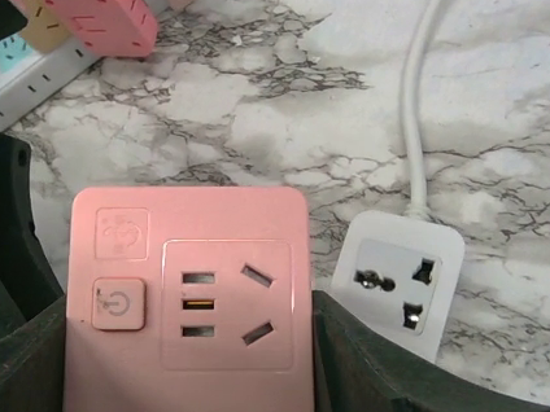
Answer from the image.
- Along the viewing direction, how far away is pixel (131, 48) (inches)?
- 12.4 inches
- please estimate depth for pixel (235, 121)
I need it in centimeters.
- 30.4 centimeters
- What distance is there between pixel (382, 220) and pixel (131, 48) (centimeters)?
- 19.3 centimeters
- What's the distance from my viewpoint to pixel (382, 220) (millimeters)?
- 226 millimeters
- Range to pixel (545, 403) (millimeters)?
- 218 millimeters
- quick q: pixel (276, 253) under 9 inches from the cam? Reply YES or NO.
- YES
